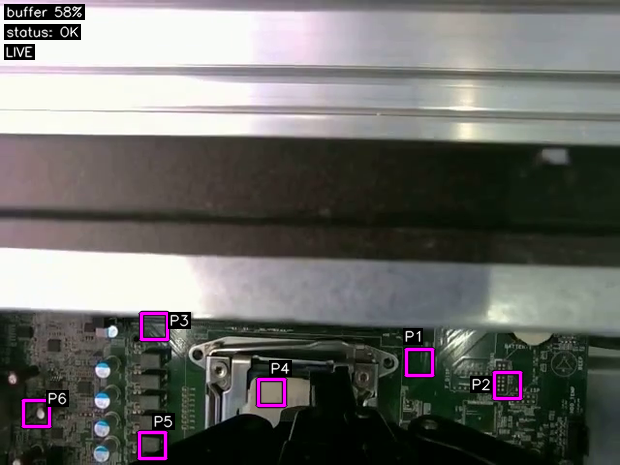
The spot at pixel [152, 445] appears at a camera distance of 18.6 centimetres.
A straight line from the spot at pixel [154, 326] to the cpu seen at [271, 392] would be 6.7 centimetres long.
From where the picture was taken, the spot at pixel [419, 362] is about 18.6 centimetres away.
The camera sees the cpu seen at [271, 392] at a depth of 18.2 centimetres.
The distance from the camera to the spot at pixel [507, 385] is 18.5 centimetres.
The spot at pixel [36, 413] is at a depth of 19.3 centimetres.
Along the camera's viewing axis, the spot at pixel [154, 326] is 19.1 centimetres out.
